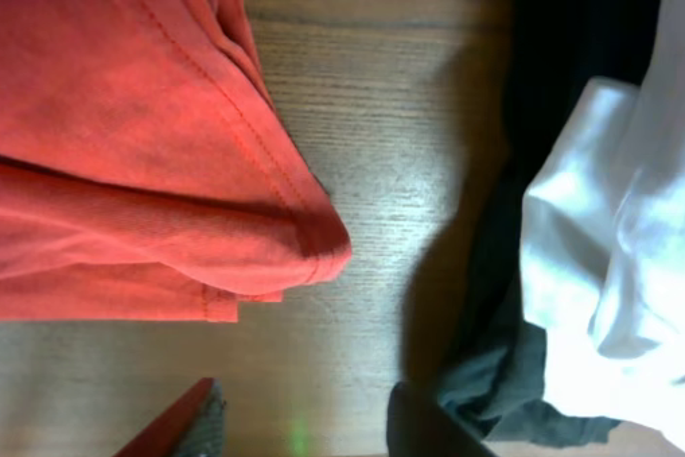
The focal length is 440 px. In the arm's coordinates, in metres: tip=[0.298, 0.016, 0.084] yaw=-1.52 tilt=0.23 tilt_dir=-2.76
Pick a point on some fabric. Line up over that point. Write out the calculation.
Fabric: at (100, 193)
Going straight down, the gripper lands at: (288, 203)
Gap right in the picture ~ -0.066 m
Gap up in the picture ~ 0.008 m
Picture right, in the arm's axes = (cos(yaw), sin(yaw)) = (cos(-1.52), sin(-1.52)) = (0.051, -0.999)
Picture up, in the arm's axes = (-sin(yaw), cos(yaw)) = (0.999, 0.051)
Move = gap right * picture right + gap up * picture up = -0.066 * (0.051, -0.999) + 0.008 * (0.999, 0.051) = (0.005, 0.066) m
New position = tip + move = (0.298, 0.016) + (0.005, 0.066) = (0.303, 0.082) m
Length of the move = sqrt(0.005**2 + 0.066**2) = 0.066 m
Already lined up (within 0.02 m)? 0.066 >= 0.02, so no
